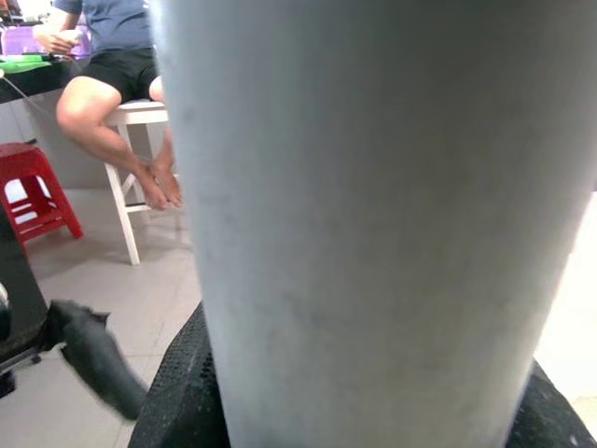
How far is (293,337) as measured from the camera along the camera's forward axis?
55mm

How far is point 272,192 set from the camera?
4.7cm

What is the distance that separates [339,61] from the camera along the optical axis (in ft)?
0.132

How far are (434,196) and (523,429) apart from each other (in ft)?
0.151

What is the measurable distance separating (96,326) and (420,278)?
6.46 inches

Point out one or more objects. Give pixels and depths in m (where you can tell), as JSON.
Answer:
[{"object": "red stool", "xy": [36, 188]}, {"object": "leg", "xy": [372, 214], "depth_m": 0.046}]

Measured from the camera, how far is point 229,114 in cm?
4.5

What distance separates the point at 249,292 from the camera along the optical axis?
0.054m

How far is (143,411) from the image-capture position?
6.0cm

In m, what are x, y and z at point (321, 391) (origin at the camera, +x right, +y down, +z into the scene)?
(0.003, 0.026, 0.057)

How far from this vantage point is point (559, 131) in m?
0.043

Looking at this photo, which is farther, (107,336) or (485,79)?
(107,336)

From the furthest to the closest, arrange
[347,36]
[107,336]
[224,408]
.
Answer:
1. [107,336]
2. [224,408]
3. [347,36]

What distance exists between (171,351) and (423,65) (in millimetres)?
60

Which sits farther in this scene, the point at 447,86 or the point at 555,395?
the point at 555,395

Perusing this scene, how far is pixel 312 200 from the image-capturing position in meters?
0.046

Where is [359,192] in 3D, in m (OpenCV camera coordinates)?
(0.007, -0.003, 0.045)
